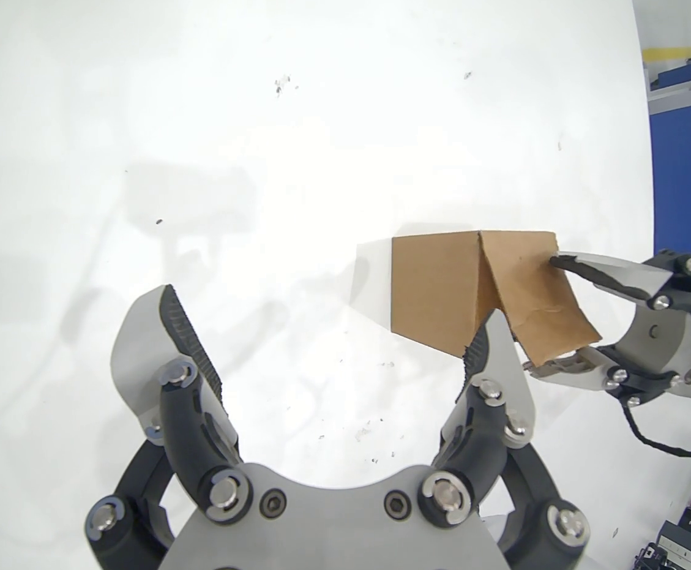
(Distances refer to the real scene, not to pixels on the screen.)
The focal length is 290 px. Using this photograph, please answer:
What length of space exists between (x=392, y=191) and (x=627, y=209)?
452mm

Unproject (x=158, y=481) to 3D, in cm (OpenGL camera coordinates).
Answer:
(-5.1, -5.4, -7.3)

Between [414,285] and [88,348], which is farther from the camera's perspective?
[414,285]

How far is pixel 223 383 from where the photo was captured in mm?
187

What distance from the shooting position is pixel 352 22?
0.206m

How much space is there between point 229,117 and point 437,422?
30.9cm

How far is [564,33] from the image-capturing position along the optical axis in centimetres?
32.7

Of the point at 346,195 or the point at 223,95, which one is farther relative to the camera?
the point at 346,195

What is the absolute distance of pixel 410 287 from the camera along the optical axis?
0.225 m

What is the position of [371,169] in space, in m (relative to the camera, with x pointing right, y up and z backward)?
(0.019, 0.087, -0.225)

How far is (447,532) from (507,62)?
0.378 meters

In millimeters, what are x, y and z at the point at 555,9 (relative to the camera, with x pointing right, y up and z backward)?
(235, 309, -317)

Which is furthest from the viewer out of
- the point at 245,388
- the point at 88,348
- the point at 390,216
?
the point at 390,216

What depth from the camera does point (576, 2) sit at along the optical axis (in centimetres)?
33.6

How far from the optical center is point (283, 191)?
19.5cm

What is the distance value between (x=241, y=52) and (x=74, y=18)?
8.6 cm

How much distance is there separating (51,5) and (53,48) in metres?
0.022

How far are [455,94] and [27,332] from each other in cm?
34.3

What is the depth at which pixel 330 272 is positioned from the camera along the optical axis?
21.7 centimetres

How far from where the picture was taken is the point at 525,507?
0.220ft

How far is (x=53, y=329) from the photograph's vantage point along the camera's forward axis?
0.141m

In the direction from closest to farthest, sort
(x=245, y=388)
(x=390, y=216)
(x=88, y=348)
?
(x=88, y=348) < (x=245, y=388) < (x=390, y=216)

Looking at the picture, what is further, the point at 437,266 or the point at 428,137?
the point at 428,137
